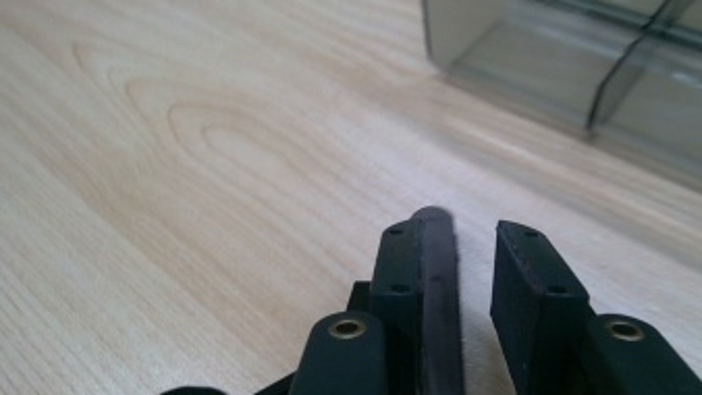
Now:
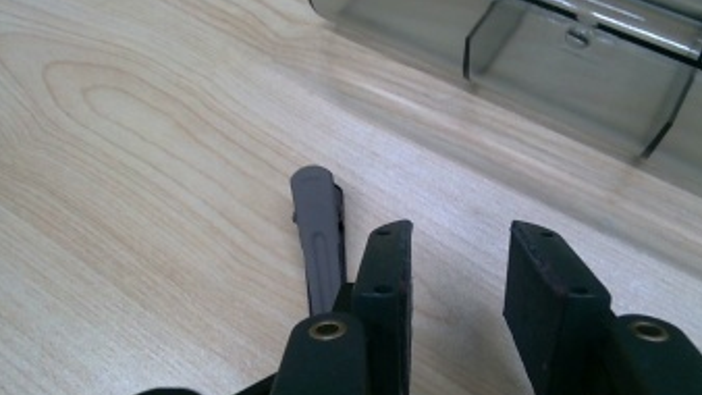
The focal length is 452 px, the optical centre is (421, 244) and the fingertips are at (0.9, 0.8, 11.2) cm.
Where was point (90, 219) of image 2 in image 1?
[198, 250]
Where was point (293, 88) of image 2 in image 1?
[404, 134]
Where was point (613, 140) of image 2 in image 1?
out of view
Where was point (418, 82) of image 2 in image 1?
[531, 132]
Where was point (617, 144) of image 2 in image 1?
out of view
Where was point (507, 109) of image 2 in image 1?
[628, 162]
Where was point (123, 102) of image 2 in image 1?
[238, 141]
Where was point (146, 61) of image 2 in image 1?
[262, 105]
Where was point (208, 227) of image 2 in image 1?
[314, 265]
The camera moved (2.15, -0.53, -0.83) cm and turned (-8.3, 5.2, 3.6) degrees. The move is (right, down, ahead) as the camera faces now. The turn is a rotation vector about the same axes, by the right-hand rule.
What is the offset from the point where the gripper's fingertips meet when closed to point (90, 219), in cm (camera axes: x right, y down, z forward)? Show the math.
Match in image 1: (198, 250)
Lens distortion: small
Without the rotation = (198, 250) rotated by (8.3, -5.2, -3.6) degrees = (141, 199)
Parallax in x = 141 − 90 = 51 px
Pixels from centre = 141 − 421 = -280 px
Depth = (focal length × move right − pixels from centre × move ahead) ÷ parallax = (452 × 2.15 − (-280) × (-0.83)) ÷ 51 = (971.8 − 232.4) ÷ 51 = 739.4 ÷ 51 = 14.5 cm
Right of the camera = (x − centre x) × depth ÷ focal length = (90 − 421) × 14.5 ÷ 452 = -10.6 cm
Down from the camera = (y − centre y) × depth ÷ focal length = (219 − 244) × 14.5 ÷ 452 = -0.8 cm
From the fingertips = (right, down, depth) − fingertips = (-10.6, -0.8, 14.5) − (0.9, 0.8, 11.2) = (-11.5, -1.6, 3.3) cm
Would closing now pinch that exact spot? no
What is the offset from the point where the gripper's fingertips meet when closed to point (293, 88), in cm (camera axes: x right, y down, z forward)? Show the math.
Match in image 1: (404, 134)
Lens distortion: small
Without the rotation = (404, 134) rotated by (8.3, -5.2, -3.6) degrees = (351, 63)
Parallax in x = 351 − 293 = 58 px
Pixels from centre = 351 − 421 = -70 px
Depth = (focal length × move right − pixels from centre × move ahead) ÷ parallax = (452 × 2.15 − (-70) × (-0.83)) ÷ 58 = (971.8 − 58.1) ÷ 58 = 913.7 ÷ 58 = 15.8 cm
Right of the camera = (x − centre x) × depth ÷ focal length = (293 − 421) × 15.8 ÷ 452 = -4.5 cm
Down from the camera = (y − centre y) × depth ÷ focal length = (88 − 244) × 15.8 ÷ 452 = -5.5 cm
From the fingertips = (right, down, depth) − fingertips = (-4.5, -5.5, 15.8) − (0.9, 0.8, 11.2) = (-5.4, -6.3, 4.6) cm
Would closing now pinch that exact spot? no
